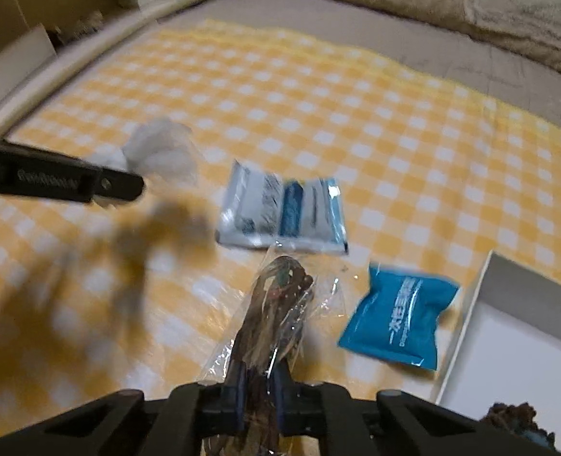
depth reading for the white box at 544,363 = 0.188 m
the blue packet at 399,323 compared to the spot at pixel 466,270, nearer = the blue packet at 399,323
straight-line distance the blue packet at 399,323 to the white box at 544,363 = 0.119 m
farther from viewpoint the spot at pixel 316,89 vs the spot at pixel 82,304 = the spot at pixel 316,89
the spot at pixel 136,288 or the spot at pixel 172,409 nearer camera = the spot at pixel 172,409
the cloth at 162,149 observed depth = 0.219 m
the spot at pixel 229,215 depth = 0.269 m
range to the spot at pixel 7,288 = 0.236 m
